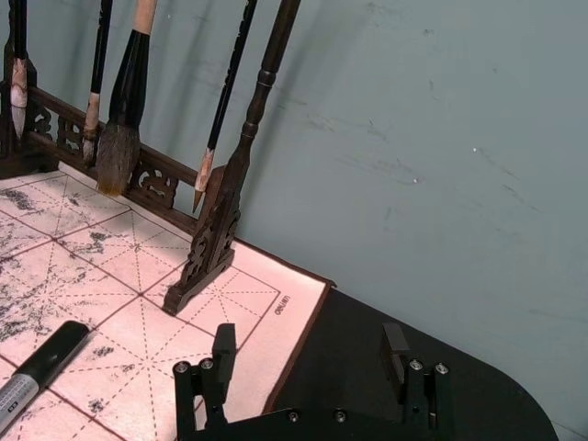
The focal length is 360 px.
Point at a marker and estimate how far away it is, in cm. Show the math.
Position in the image: (56, 353)
Endpoints: (25, 362), (48, 384)
Apparent size = √((48 − 25)² + (384 − 362)²) = 32 px
Real size ≈ 1.9 cm
Distance from the camera = focal length × real size ÷ apparent size = 360 × 1.9 ÷ 32 = 21.4 cm
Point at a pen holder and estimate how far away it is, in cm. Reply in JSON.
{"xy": [158, 174], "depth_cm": 33.5}
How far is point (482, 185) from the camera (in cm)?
35.9
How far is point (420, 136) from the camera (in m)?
0.361
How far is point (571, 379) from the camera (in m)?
0.397
